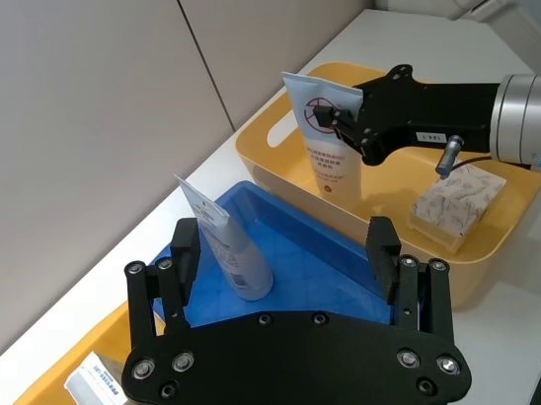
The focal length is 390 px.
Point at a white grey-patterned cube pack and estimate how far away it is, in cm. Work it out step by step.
Pixel: (457, 207)
Endpoints: (428, 236), (478, 169)
Span in the image = √((478 - 428)² + (236 - 169)²) = 84 px
Actual span ≈ 9.9 cm
Distance = focal length · actual span / span in the image = 390 · 9.9 / 84 = 46.0 cm
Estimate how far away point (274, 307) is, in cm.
43.4
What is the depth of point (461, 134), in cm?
25.5
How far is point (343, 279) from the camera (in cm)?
44.2
